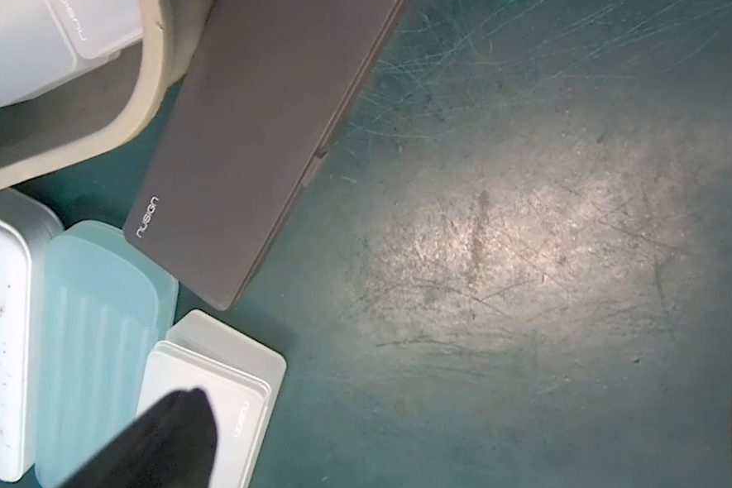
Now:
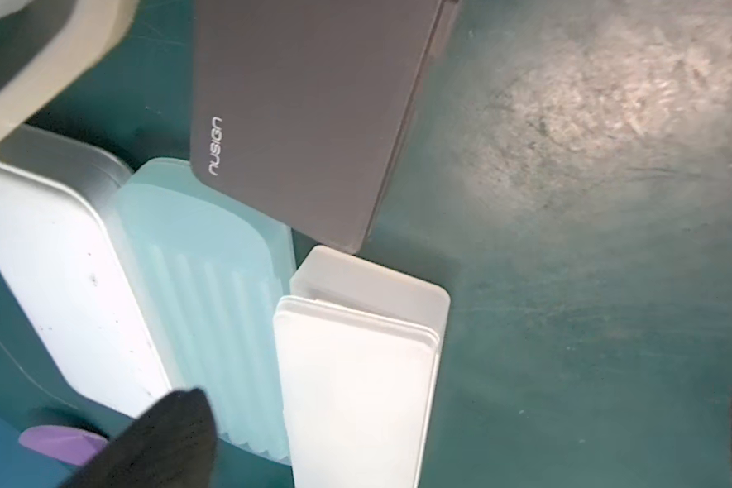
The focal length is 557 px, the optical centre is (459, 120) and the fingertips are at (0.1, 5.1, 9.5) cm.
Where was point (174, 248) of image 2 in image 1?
[80, 292]
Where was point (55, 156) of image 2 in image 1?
[9, 205]
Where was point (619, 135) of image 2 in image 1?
[409, 255]
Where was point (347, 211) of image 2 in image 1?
[228, 272]
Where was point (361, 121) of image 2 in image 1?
[251, 217]
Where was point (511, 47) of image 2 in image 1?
[353, 189]
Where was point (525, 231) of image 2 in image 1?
[346, 315]
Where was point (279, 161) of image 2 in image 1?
[190, 231]
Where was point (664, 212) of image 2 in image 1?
[432, 312]
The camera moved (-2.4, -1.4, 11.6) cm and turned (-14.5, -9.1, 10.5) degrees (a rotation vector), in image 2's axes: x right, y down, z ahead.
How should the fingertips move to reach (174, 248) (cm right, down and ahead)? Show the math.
Match in image 1: (80, 292)
Lens distortion: small, but non-square pixels can throw off triangulation
Depth ≈ 23.7 cm
Right of the camera ≈ -12.2 cm
Down from the camera ≈ 5.1 cm
Offset = (right, down, depth) - fingertips = (-12.2, 5.1, 23.7) - (0.1, 5.1, 9.5) = (-12.3, 0.0, 14.2) cm
Would closing now pinch that exact spot? no
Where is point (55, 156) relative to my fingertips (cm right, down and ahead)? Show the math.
Match in image 1: (9, 205)
Lens distortion: small
Without the rotation = (9, 205) rotated by (14.5, 9.1, -10.5) degrees = (154, 126)
Shift in x = 154 - 55 = 99 px
Pixels from centre = 154 - 459 = -305 px
Depth = (focal length · move right - pixels from centre · move ahead) / shift = (557 · (-2.4) - (-305) · 11.6) / 99 = (-1336.8 - (-3538)) / 99 = 2201.2 / 99 = 22.2 cm
Right of the camera = (x - centre x) · depth / focal length = (55 - 459) · 22.2 / 557 = -16.1 cm
Down from the camera = (y - centre y) · depth / focal length = (156 - 120) · 22.2 / 557 = 1.4 cm
Offset = (right, down, depth) - fingertips = (-16.1, 1.4, 22.2) - (0.1, 5.1, 9.5) = (-16.2, -3.7, 12.7) cm
Would closing now pinch that exact spot? no
